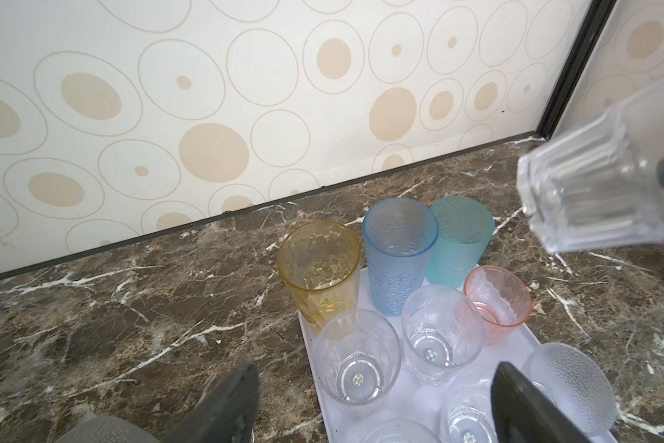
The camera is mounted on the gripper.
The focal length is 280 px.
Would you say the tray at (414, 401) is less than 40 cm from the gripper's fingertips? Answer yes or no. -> yes
